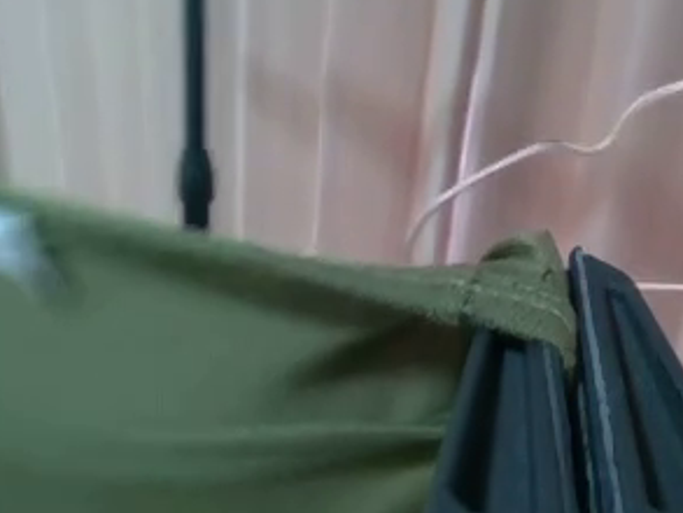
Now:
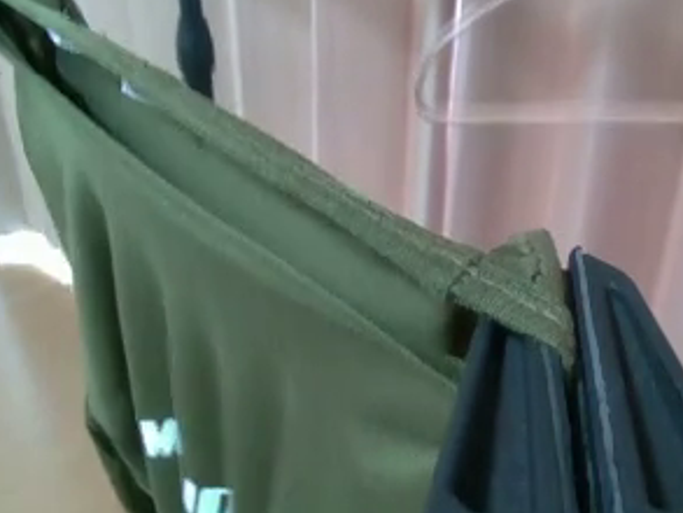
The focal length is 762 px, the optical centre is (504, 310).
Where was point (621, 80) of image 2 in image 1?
[623, 229]
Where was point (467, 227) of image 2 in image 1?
hidden
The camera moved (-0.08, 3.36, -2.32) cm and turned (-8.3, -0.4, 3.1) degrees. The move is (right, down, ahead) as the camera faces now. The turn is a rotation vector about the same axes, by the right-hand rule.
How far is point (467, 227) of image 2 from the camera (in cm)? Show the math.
Same point in image 1: hidden, so can't triangulate
Depth ≈ 89.4 cm
